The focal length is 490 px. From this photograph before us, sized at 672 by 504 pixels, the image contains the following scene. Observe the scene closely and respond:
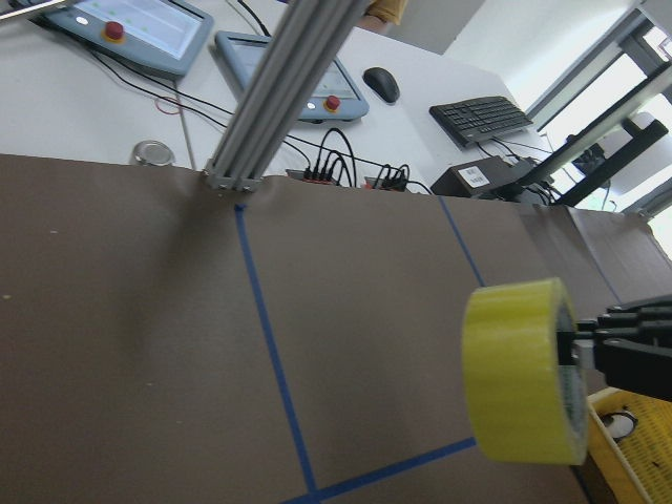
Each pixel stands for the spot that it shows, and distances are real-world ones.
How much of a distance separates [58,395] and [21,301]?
92mm

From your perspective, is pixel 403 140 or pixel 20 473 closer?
pixel 20 473

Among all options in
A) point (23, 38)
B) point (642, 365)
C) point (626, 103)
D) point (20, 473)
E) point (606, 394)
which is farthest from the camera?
point (626, 103)

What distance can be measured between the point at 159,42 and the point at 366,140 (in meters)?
0.44

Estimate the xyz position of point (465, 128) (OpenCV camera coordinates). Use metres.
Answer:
(0.338, -0.327, 1.271)

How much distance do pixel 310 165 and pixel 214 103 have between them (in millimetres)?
214

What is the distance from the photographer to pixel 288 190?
0.68m

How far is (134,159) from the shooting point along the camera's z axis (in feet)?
2.16

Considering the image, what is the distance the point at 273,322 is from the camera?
0.55m

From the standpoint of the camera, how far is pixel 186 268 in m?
0.53

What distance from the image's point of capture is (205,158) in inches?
30.76

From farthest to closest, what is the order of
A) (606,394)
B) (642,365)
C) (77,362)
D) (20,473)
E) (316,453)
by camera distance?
(606,394) > (316,453) > (77,362) > (20,473) > (642,365)

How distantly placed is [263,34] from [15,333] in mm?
869

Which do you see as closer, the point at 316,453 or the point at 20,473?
the point at 20,473

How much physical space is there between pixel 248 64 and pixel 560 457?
860 mm

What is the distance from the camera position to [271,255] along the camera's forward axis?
1.961ft

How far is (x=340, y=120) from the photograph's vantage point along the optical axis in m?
1.02

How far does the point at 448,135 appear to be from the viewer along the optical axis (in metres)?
1.25

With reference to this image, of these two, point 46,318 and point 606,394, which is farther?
point 606,394

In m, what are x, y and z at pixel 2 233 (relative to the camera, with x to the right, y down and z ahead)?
(-0.310, -0.019, 0.451)

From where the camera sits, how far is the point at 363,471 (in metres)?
0.50

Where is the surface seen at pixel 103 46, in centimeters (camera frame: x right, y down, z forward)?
(-36.9, -32.9, 77.1)

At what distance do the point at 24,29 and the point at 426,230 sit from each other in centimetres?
69.6
